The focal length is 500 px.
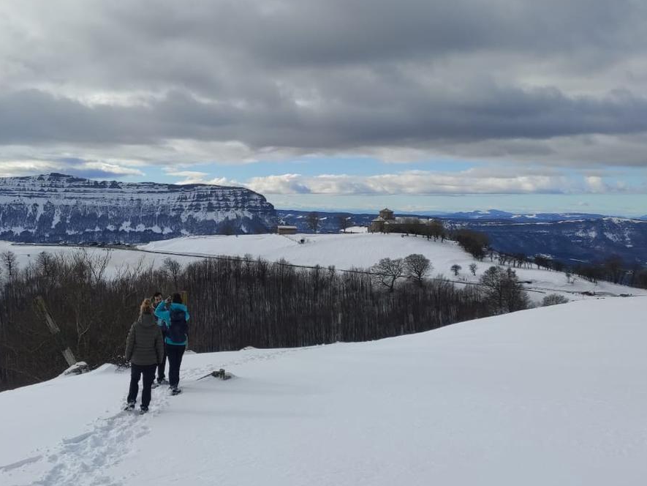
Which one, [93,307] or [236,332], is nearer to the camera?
[93,307]

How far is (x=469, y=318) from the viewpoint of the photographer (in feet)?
253

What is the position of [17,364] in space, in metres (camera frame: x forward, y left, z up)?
(32.94, 20.70, -8.23)

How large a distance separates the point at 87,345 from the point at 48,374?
342cm

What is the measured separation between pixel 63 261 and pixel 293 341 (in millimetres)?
42488

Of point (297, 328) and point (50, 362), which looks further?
point (297, 328)

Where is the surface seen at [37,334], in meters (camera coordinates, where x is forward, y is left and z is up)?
(29.81, 17.48, -5.60)

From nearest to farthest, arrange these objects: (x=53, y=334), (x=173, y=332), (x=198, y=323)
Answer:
1. (x=173, y=332)
2. (x=53, y=334)
3. (x=198, y=323)

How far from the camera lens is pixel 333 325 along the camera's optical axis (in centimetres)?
8018

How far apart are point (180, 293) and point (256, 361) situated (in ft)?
20.5

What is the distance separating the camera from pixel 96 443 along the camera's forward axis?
8519 mm

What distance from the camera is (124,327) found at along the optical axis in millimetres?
29957

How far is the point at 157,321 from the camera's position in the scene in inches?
475

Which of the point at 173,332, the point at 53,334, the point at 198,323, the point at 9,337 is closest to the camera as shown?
the point at 173,332

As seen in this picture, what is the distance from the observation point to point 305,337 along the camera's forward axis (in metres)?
76.3

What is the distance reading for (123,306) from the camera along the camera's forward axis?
30255mm

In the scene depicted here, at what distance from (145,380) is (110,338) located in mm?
21034

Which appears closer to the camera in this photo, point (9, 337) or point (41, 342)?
point (41, 342)

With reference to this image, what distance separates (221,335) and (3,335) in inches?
1195

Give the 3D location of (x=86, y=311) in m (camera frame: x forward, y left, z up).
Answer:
(30.62, 14.80, -4.26)

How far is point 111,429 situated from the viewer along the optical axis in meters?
9.39

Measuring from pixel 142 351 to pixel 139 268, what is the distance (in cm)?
3799

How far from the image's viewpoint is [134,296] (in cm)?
3579
